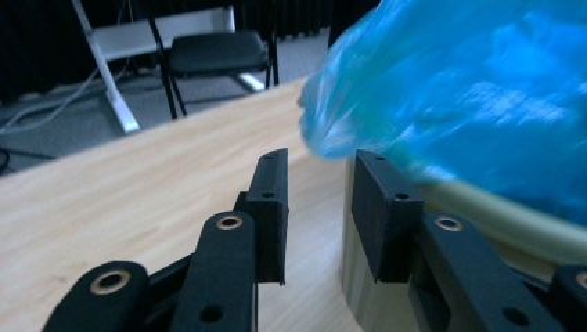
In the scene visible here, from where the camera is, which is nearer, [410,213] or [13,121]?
[410,213]

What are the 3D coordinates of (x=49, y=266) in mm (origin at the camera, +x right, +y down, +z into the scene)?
(-240, 98, 293)

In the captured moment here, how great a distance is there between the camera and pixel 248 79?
1.828 m

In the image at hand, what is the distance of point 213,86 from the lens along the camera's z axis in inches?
70.54

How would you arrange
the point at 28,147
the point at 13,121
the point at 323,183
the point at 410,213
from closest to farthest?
the point at 410,213 → the point at 323,183 → the point at 28,147 → the point at 13,121

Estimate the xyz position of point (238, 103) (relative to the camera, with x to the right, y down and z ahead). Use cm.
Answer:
(-9.8, -11.3, 54.0)

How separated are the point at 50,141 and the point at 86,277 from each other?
178.0 cm

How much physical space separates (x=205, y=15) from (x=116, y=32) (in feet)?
1.599

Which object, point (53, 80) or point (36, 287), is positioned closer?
point (36, 287)

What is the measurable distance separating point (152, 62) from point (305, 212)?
1.973m

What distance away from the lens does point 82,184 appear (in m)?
0.376

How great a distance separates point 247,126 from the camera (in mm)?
481

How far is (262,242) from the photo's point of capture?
0.079 metres

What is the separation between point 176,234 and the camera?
323 millimetres

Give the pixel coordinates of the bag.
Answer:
[456,90]

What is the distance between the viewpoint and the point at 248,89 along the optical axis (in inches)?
70.10

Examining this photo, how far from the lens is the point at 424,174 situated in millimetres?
129

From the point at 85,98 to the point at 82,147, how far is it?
49.2 cm
